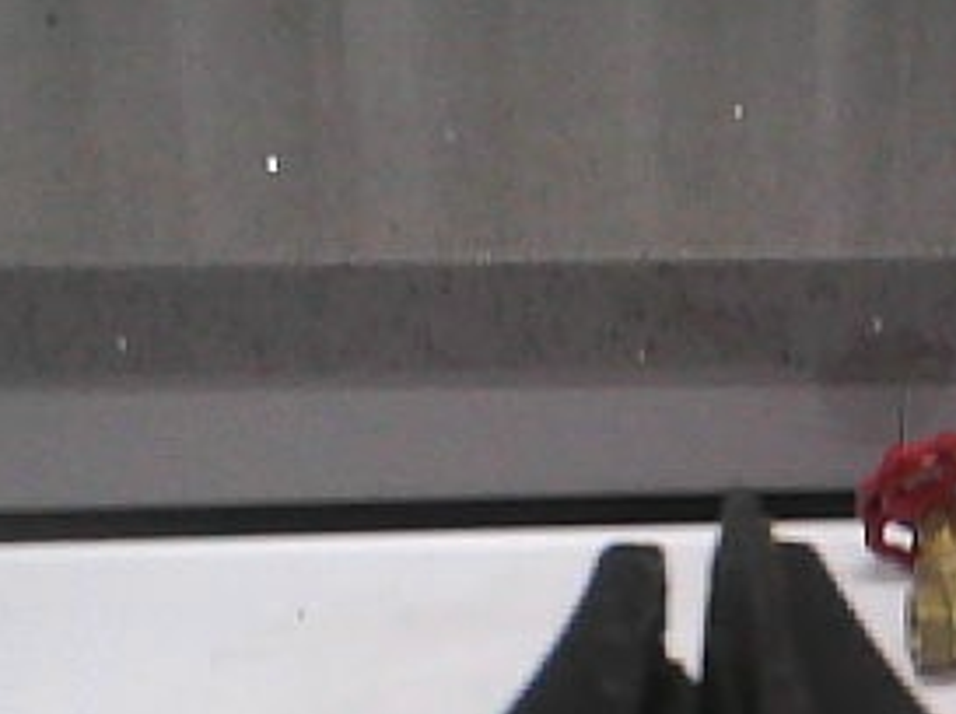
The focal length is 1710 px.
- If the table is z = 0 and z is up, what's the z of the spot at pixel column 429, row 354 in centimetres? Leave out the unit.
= 6.2
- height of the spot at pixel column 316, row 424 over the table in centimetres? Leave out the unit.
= 3.7
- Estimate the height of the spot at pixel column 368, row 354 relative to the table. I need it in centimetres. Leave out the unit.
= 6.2
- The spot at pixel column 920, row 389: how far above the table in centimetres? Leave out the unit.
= 4.6
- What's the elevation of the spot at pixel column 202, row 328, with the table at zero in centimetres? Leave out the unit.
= 7.2
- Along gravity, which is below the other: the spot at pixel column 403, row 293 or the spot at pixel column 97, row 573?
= spot at pixel column 97, row 573
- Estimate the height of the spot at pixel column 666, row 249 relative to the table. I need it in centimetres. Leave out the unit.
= 9.5
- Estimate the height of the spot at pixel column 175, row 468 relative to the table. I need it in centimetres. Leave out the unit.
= 2.2
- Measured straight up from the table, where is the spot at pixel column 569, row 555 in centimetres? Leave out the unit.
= 0.0
